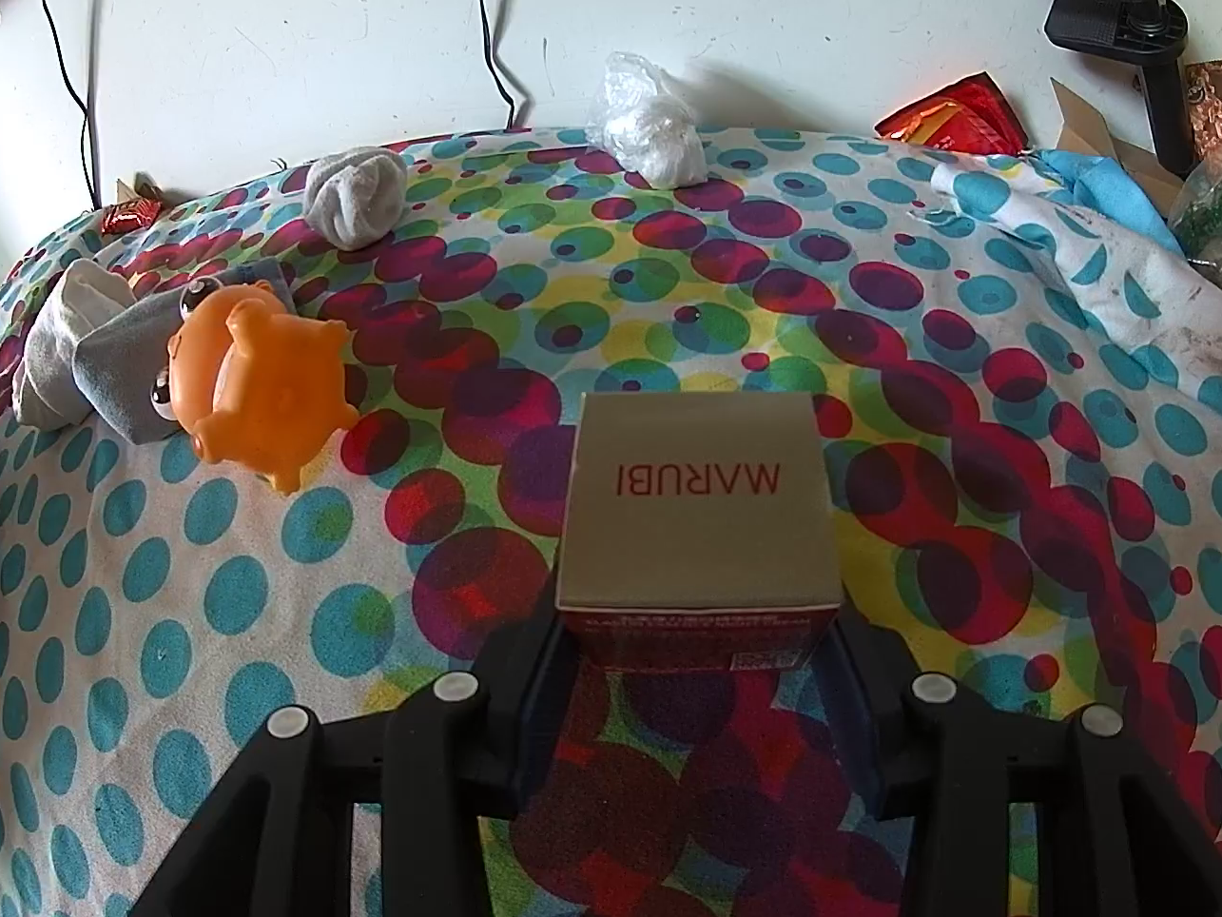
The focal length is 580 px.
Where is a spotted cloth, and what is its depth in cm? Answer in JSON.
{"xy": [1080, 496], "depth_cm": 14.1}
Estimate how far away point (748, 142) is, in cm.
27.8
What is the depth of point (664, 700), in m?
0.11
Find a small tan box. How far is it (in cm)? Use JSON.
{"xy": [700, 535], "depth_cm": 9.2}
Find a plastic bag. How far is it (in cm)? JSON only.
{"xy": [642, 122], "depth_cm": 22.4}
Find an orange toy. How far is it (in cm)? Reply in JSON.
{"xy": [251, 384], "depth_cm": 11.5}
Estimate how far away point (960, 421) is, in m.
0.16
